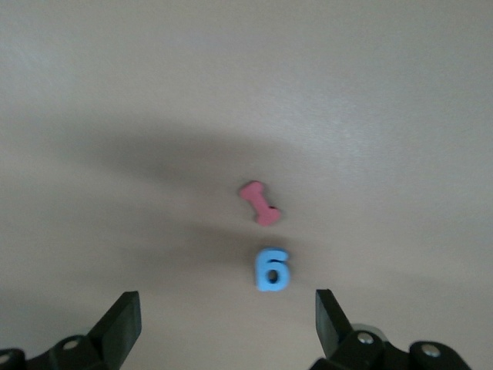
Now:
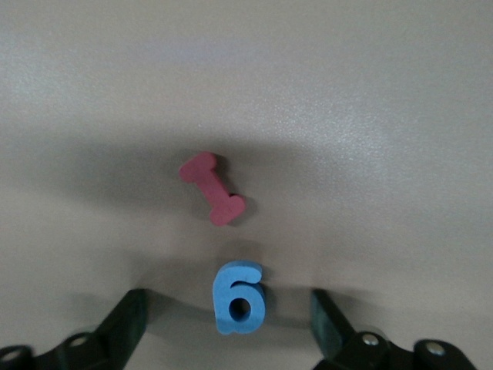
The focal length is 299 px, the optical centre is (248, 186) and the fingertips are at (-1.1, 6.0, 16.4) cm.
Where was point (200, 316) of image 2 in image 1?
[244, 276]
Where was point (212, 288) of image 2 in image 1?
[254, 262]
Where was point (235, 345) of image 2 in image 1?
[267, 298]
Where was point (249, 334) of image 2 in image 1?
[279, 290]
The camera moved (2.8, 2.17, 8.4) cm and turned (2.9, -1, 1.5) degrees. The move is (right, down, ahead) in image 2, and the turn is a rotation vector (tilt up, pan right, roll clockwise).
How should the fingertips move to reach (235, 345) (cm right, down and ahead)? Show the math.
In image 1: (267, 298)
Lens distortion: small
Without the rotation = (267, 298) rotated by (-2.9, 1, -1.5) degrees = (276, 315)
Parallax in x = 276 - 235 = 41 px
Pixels from centre = 276 - 248 = 28 px
Depth = (focal length × move right - pixels from centre × move ahead) / parallax = (299 × 2.8 - 28 × 8.4) / 41 = (837.2 - 235.2) / 41 = 602 / 41 = 14.7 cm
Right of the camera = (x - centre x) × depth / focal length = (235 - 248) × 14.7 / 299 = -0.6 cm
Down from the camera = (y - centre y) × depth / focal length = (345 - 186) × 14.7 / 299 = 7.8 cm
From the fingertips = (right, down, depth) - fingertips = (-0.6, 7.8, 14.7) - (-1.1, 6.0, 16.4) = (0.5, 1.8, -1.7) cm
Would closing now pinch that exact spot? maybe
